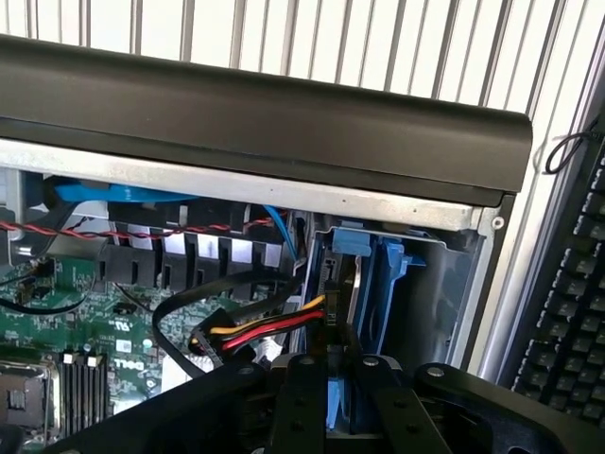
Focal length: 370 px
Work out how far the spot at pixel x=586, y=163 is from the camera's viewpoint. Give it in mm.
301 millimetres.

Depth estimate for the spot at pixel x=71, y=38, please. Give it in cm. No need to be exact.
29 centimetres.

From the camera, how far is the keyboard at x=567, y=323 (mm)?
308 millimetres.

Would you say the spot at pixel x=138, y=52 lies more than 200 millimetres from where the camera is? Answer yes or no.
Yes.

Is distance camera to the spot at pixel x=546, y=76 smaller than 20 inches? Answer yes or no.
Yes.

